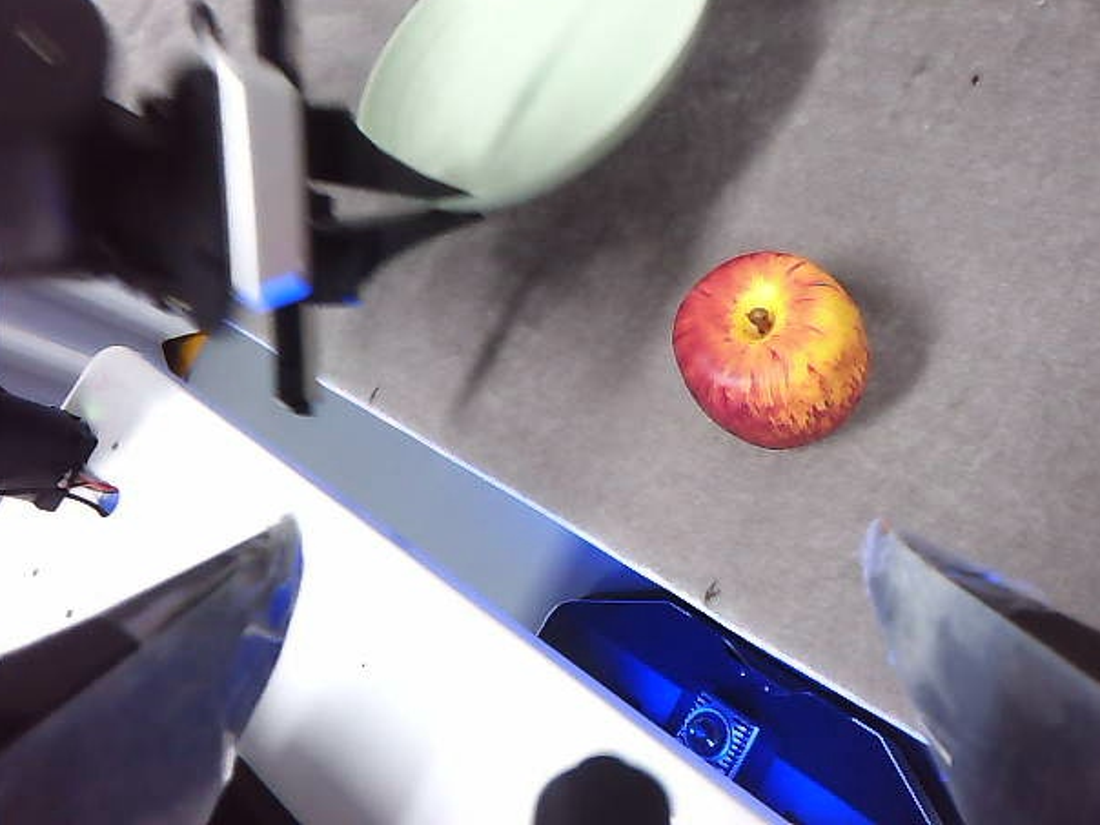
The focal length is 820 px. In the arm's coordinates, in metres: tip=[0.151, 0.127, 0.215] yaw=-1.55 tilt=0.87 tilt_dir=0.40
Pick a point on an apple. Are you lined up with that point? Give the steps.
Apple: at (771, 350)
Where the gripper would land if lowered vertically: (807, 666)
Error right in the picture: about 0.008 m, ignoring height (the point only appears left of the landing spot because of the viewpoint)
Error up in the picture: about 0.100 m
Picture right, in the arm's axes = (cos(yaw), sin(yaw)) = (cos(-1.55), sin(-1.55)) = (0.021, -1.000)
Picture up, in the arm's axes = (-sin(yaw), cos(yaw)) = (1.000, 0.021)
Move = error right * picture right + error up * picture up = 0.008 * (0.021, -1.000) + 0.100 * (1.000, 0.021) = (0.100, -0.006) m
New position = tip + move = (0.151, 0.127) + (0.100, -0.006) = (0.251, 0.121) m
Length of the move = sqrt(0.100^2 + (-0.006)^2) = 0.100 m
Lined up (within 0.02 m)? 0.100 >= 0.02, so no
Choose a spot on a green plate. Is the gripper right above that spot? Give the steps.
Green plate: at (532, 59)
Where the gripper would land if lowered vertically: (807, 666)
Error right in the picture: about -0.102 m
Error up in the picture: about 0.292 m
Picture right, in the arm's axes = (cos(yaw), sin(yaw)) = (cos(-1.55), sin(-1.55)) = (0.021, -1.000)
Picture up, in the arm's axes = (-sin(yaw), cos(yaw)) = (1.000, 0.021)
Move = error right * picture right + error up * picture up = -0.102 * (0.021, -1.000) + 0.292 * (1.000, 0.021) = (0.290, 0.108) m
New position = tip + move = (0.151, 0.127) + (0.290, 0.108) = (0.441, 0.235) m
Length of the move = sqrt(0.290^2 + 0.108^2) = 0.309 m
Lined up (within 0.02 m)? 0.309 >= 0.02, so no
